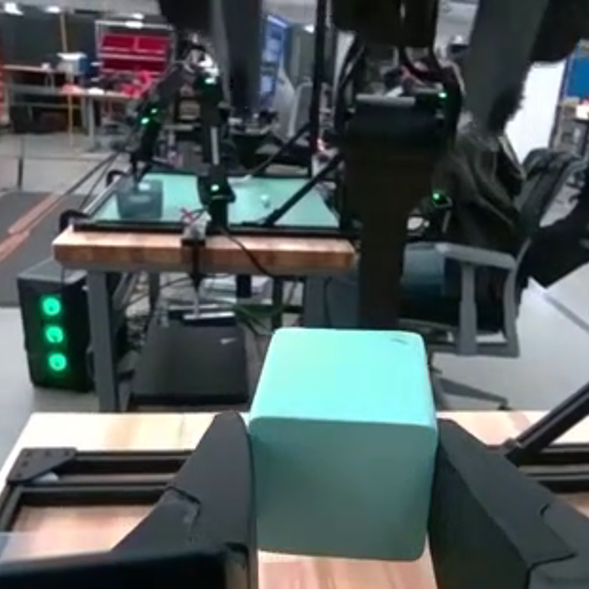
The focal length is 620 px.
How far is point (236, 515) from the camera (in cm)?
7.2
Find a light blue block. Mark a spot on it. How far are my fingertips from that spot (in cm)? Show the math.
Where the fingertips would meet: pixel (367, 455), depth ~ 11.0 cm
Light blue block: pixel (341, 426), depth ~ 9.6 cm
Forward = object depth - fingertip depth = 9.6 - 11.0 = -1.4 cm
Right of the fingertips ~ -0.5 cm
Down from the fingertips ~ -0.7 cm
Distance = sqrt(forward**2 + right**2 + down**2) = sqrt((-1.4)**2 + (-0.5)**2 + (-0.7)**2) = 1.6 cm
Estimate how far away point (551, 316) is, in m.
3.565
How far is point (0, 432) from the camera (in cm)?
234.0
